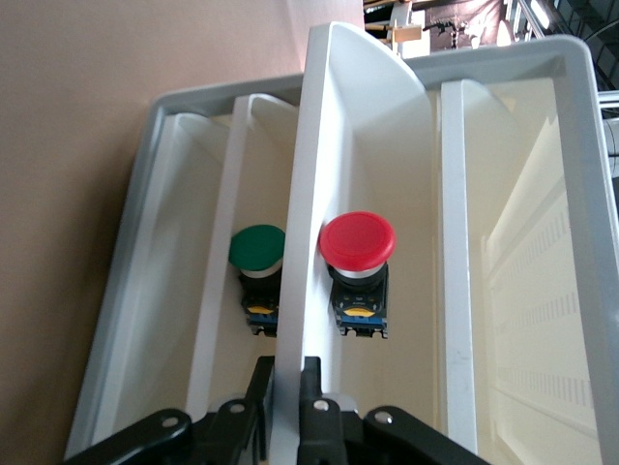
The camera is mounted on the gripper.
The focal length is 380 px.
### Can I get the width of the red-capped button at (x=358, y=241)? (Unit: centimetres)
It's about 3.5 cm across.

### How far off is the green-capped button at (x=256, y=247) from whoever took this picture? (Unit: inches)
That's 9.0 in.

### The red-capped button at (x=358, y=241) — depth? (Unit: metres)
I'd say 0.173 m.

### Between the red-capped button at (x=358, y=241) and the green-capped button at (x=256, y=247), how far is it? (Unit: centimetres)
Best guess: 7.8 cm.

